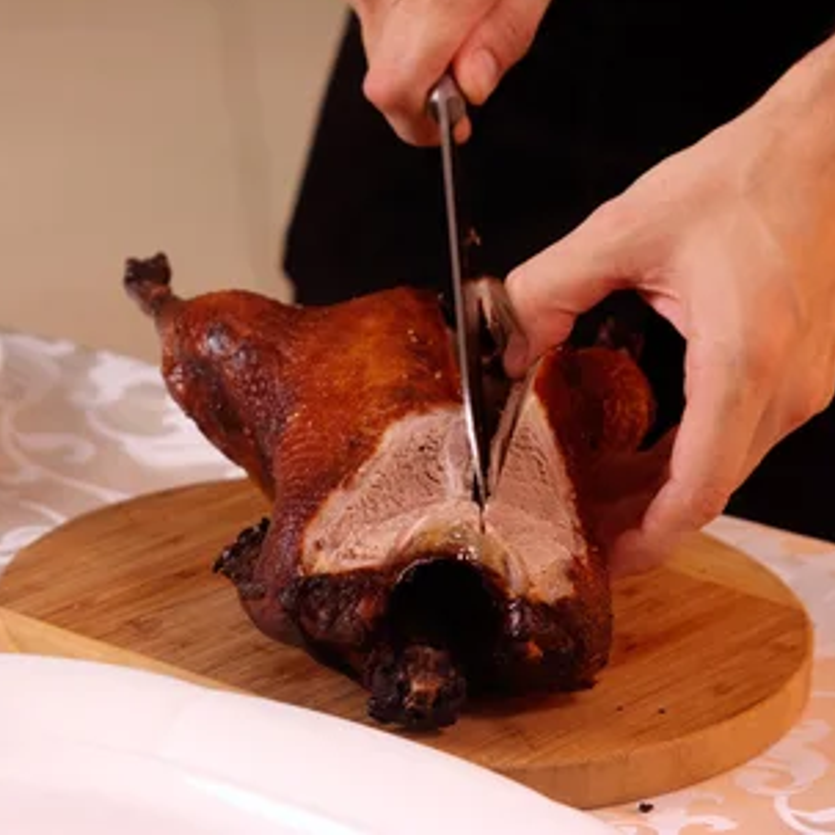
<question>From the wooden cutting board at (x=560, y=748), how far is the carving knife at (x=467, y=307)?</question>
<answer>Roughly 0.16 metres</answer>
